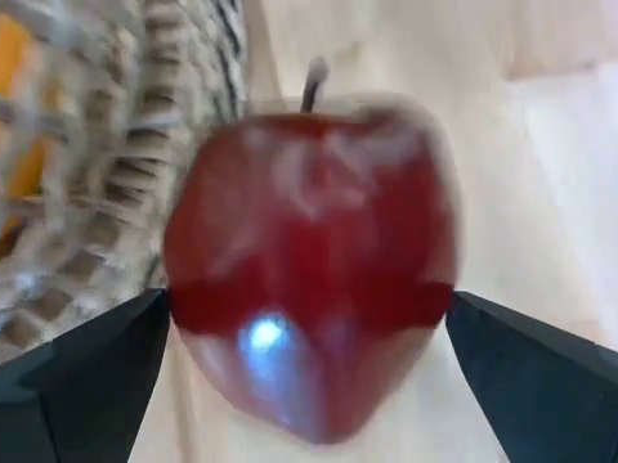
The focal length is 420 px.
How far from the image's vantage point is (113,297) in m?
0.152

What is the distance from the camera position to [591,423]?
0.068m

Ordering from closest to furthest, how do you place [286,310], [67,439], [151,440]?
[67,439]
[286,310]
[151,440]

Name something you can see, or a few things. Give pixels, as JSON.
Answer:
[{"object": "basket wall", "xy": [25, 193]}]

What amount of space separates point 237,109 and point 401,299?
12.2 cm

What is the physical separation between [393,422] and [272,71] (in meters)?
0.153

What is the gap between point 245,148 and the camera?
0.319ft

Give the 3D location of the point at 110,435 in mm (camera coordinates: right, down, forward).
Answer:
(-37, 38, 73)

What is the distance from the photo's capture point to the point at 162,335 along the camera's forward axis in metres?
0.098

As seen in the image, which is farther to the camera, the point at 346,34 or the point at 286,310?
the point at 346,34

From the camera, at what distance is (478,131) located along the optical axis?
176 mm

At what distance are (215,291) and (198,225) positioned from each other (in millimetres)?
16

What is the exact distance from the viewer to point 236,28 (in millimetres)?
196

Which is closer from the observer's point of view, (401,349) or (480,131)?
(401,349)

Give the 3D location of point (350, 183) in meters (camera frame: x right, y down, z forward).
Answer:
(0.009, -0.010, 0.091)

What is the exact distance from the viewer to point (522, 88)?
180mm

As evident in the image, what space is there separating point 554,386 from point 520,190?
0.109m

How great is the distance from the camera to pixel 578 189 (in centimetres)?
16.6
